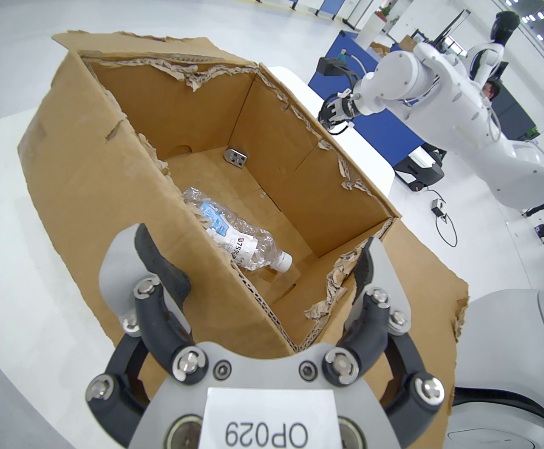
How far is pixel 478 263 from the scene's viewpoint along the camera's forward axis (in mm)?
2290

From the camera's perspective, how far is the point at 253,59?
2.15 metres

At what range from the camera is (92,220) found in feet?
0.46

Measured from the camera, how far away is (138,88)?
21.3 centimetres

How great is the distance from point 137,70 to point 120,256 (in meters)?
0.22

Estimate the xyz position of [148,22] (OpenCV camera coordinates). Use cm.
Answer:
(-103.4, -184.1, 165.2)

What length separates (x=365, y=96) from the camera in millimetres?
405

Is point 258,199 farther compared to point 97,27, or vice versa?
point 97,27

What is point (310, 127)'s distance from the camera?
29.1 centimetres

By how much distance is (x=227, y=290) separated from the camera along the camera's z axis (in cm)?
12.7

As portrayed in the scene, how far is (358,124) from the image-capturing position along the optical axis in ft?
3.33

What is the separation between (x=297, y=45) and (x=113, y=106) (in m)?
4.05

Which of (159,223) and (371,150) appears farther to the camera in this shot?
(371,150)

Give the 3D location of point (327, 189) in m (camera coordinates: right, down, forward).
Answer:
(0.097, -0.061, 0.310)

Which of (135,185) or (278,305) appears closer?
(135,185)

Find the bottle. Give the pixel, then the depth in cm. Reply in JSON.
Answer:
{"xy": [237, 241], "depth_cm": 26.1}

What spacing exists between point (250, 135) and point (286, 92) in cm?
9.8

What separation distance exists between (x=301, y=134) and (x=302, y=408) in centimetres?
32.0
